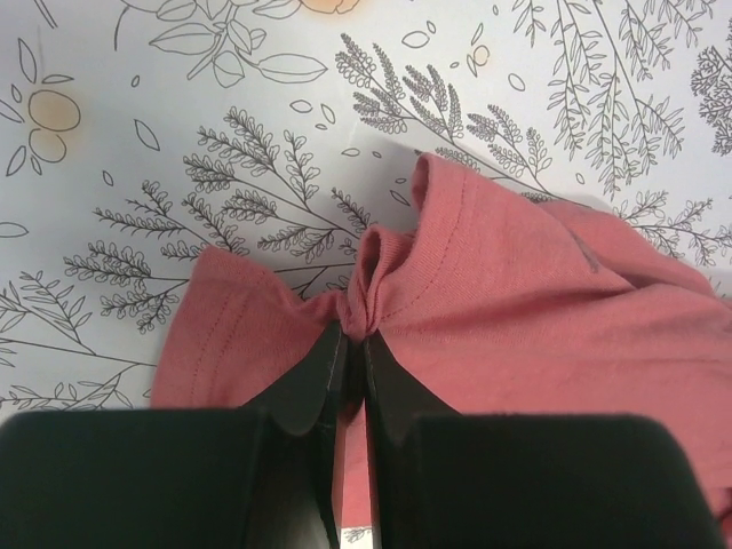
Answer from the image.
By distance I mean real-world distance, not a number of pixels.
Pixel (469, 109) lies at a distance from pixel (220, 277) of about 101 millimeters.
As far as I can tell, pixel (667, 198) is 188 millimeters from the camera.
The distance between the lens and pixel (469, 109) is 153 millimeters.
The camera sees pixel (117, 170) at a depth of 134 millimeters.
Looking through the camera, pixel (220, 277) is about 142 millimeters away.
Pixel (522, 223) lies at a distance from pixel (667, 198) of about 95 millimeters.
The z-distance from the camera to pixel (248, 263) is 143 millimeters.
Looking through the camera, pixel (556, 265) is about 144 millimeters away.
